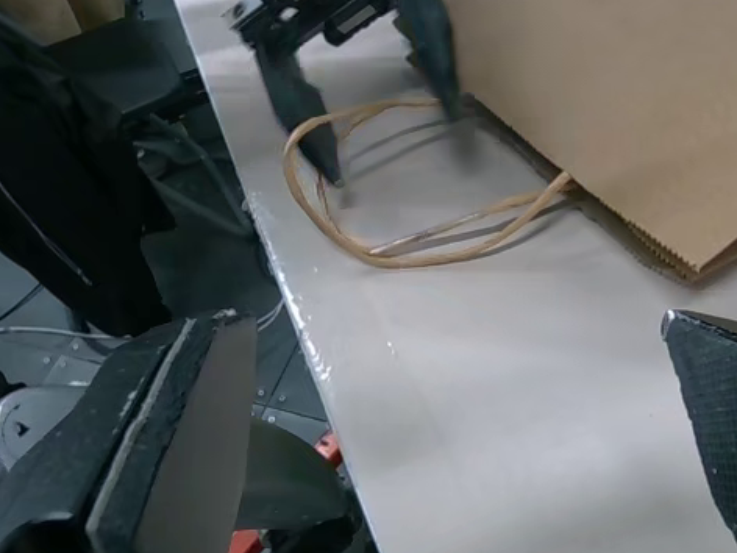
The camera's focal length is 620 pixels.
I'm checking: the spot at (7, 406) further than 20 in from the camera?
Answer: no
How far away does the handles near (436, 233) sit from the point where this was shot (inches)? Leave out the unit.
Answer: 9.2
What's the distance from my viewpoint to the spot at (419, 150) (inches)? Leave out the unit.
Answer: 10.4
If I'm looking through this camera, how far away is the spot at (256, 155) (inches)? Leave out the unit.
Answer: 11.0
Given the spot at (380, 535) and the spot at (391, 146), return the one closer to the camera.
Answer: spot at (380, 535)
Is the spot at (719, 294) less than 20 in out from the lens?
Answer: yes
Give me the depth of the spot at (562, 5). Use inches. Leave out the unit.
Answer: 9.9
